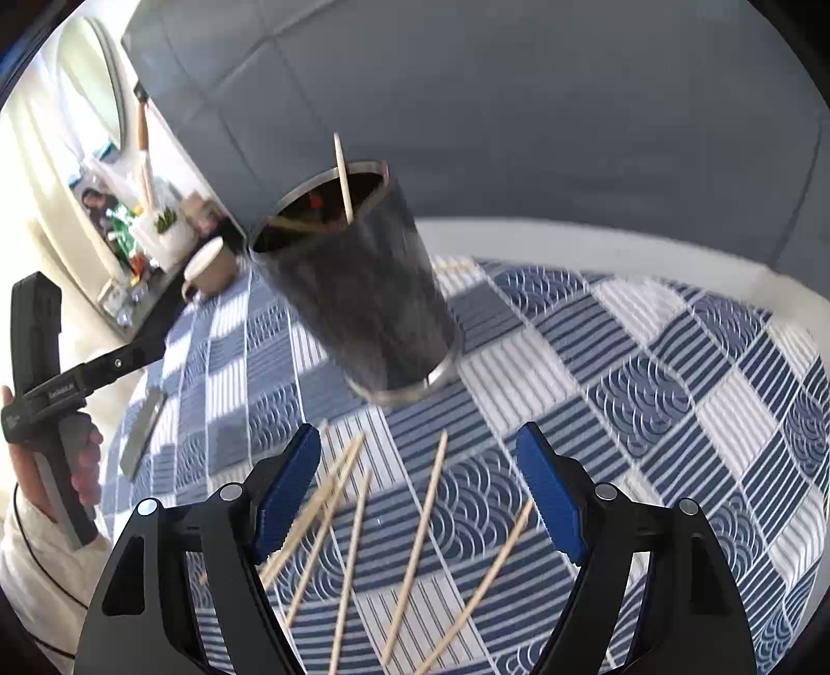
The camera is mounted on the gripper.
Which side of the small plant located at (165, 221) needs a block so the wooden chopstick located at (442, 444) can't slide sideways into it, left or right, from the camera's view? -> Right
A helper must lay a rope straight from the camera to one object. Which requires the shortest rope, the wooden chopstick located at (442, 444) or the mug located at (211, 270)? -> The wooden chopstick
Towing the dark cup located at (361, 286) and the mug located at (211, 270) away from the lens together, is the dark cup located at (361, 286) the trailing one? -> Yes
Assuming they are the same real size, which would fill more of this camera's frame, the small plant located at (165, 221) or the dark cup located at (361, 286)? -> The dark cup
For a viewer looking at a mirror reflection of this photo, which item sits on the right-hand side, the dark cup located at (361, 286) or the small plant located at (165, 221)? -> The small plant
